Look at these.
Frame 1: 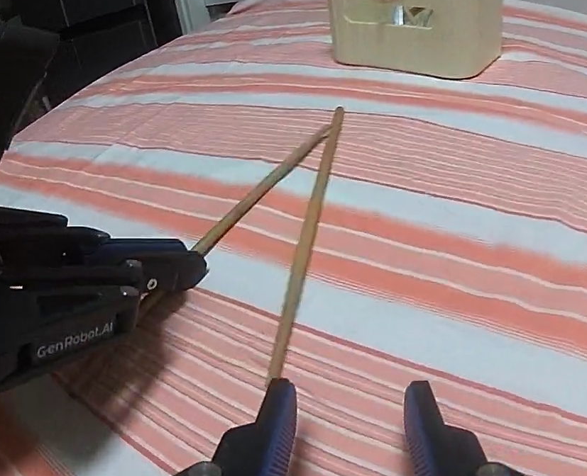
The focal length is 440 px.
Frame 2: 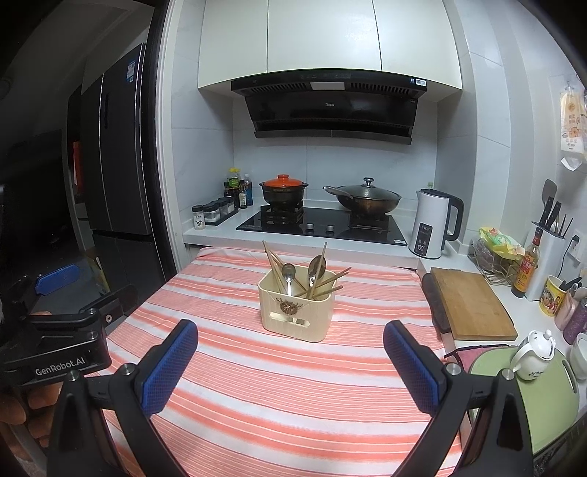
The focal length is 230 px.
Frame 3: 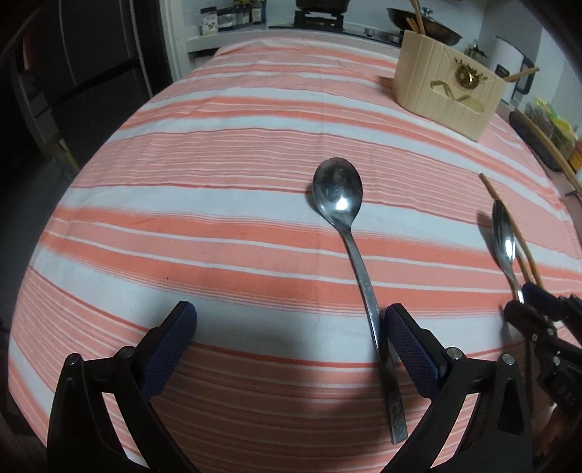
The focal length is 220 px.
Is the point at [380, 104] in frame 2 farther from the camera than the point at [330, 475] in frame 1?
Yes

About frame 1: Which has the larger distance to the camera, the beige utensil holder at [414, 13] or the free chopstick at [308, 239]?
beige utensil holder

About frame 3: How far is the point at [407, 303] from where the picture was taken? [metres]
0.111

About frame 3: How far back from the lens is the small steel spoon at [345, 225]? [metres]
0.133

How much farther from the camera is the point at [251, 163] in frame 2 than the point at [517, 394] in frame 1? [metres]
1.213

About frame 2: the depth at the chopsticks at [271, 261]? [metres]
0.561

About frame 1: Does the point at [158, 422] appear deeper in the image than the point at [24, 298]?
Yes

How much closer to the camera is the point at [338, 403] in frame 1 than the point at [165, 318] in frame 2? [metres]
0.395

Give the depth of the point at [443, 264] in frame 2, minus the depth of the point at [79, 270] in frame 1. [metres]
0.535

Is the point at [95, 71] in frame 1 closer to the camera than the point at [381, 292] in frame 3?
No

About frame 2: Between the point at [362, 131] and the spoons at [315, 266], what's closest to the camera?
spoons at [315, 266]

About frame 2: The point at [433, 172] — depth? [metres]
1.061

